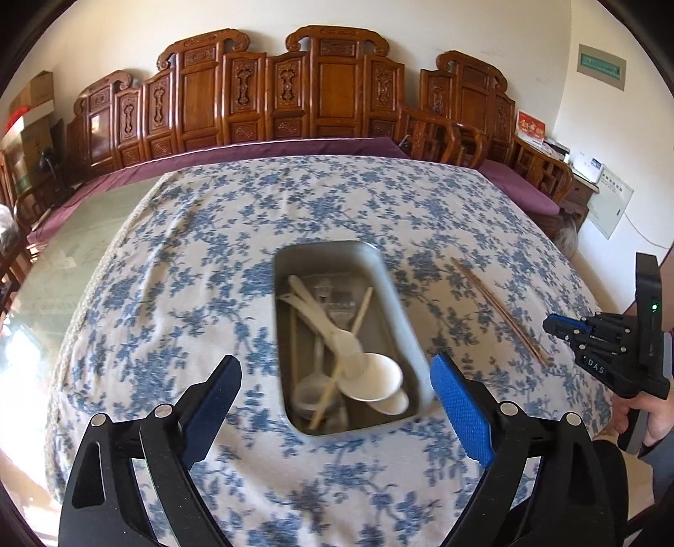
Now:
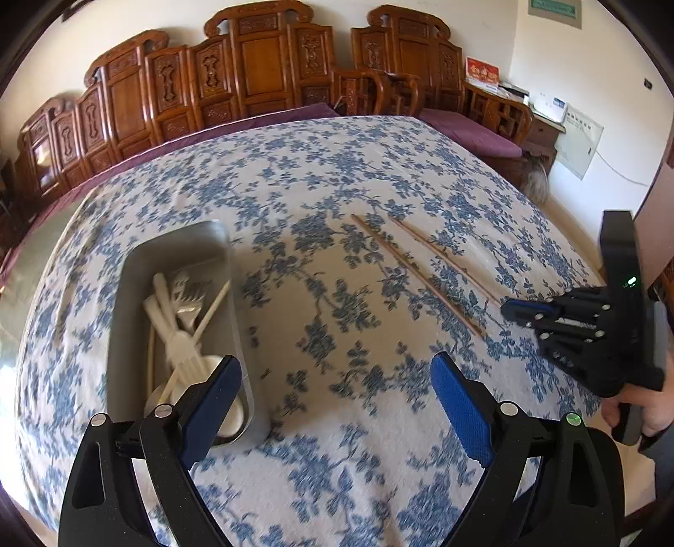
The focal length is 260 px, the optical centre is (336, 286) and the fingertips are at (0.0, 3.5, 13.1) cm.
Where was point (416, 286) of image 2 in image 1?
[498, 319]
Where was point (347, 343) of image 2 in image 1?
[460, 354]
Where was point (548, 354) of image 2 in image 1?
[584, 363]
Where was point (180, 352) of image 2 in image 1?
[348, 348]
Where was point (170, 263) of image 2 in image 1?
[304, 268]
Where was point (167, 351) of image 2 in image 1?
[330, 346]
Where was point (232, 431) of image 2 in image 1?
[395, 412]
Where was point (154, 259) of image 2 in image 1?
[293, 262]
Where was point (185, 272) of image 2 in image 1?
[327, 279]
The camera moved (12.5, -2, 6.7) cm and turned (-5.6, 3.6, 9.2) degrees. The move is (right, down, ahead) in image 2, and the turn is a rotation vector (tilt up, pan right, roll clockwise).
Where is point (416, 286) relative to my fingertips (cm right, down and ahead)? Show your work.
Match in image 1: (498, 319)
Lens distortion: too large to triangulate
Depth by eye ≈ 25.2 cm
Right of the camera ≈ 8.1 cm
Down from the camera ≈ 0.1 cm
Offset = (right, down, depth) − fingertips = (8.1, 0.1, 25.2) − (0.0, 3.5, 13.1) = (8.1, -3.4, 12.1) cm
Would closing now pinch that exact spot? no
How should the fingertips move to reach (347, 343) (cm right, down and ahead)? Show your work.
Match in image 1: (460, 354)
Lens distortion: too large to triangulate
Depth by eye ≈ 21.4 cm
Right of the camera = (x − centre x) × depth / focal length = (347 − 336) × 21.4 / 260 = 0.9 cm
Down from the camera = (y − centre y) × depth / focal length = (343 − 286) × 21.4 / 260 = 4.7 cm
Offset = (right, down, depth) − fingertips = (0.9, 4.7, 21.4) − (0.0, 3.5, 13.1) = (0.9, 1.2, 8.3) cm
Would closing now pinch that exact spot? no
